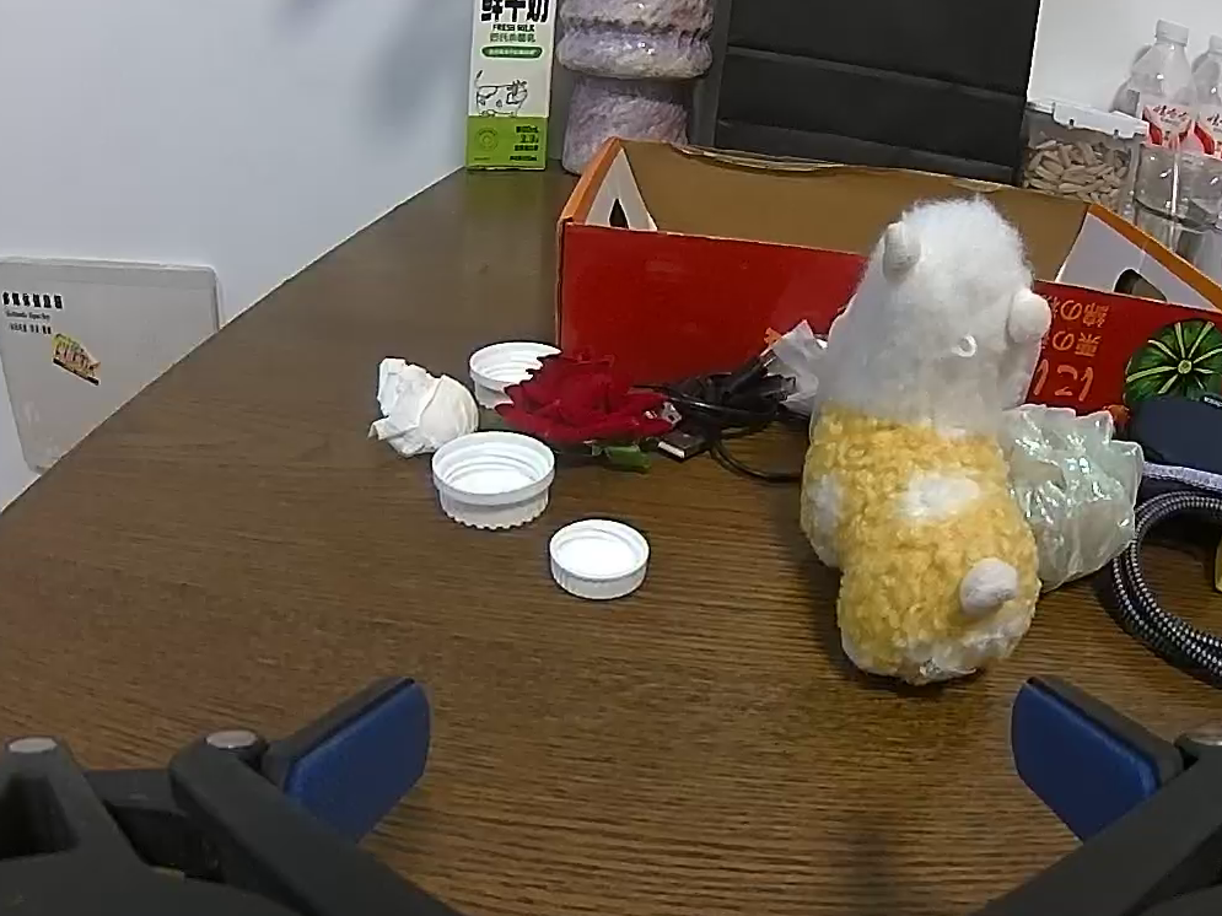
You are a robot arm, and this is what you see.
Prompt: Two claims: the plush alpaca is to the left of the red fabric rose seen at (576, 397), or the plush alpaca is to the right of the red fabric rose seen at (576, 397), from the camera's view. Which direction appears in the false claim: left or right?
Response: left

Prompt: If x runs from the photo's left edge rightward, is the plush alpaca's x minus the tissue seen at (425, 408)'s x negative?
Response: no

Prompt: If you stood in front of the camera looking at it, would the tissue be on your left?
Response: no

